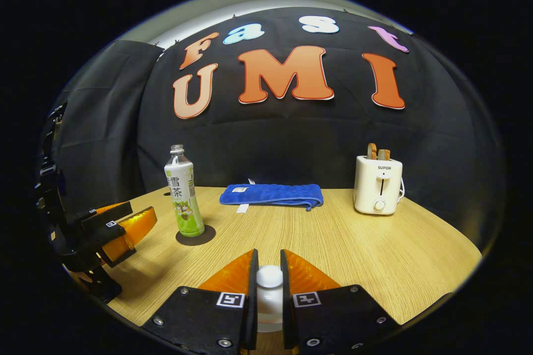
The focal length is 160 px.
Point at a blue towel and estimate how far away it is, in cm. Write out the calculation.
Location: (271, 194)
Opposite edges: (220, 197), (323, 197)
Apparent span = 323 - 220 = 103 px
Real span: about 35.4 cm
Distance from the camera = focal length * real span / apparent span = 160 * 35.4 / 103 = 55.0 cm
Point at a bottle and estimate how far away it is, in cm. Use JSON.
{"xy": [178, 168], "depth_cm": 25.4}
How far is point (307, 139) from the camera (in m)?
0.585
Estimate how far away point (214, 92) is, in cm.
58.4
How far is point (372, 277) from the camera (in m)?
0.154
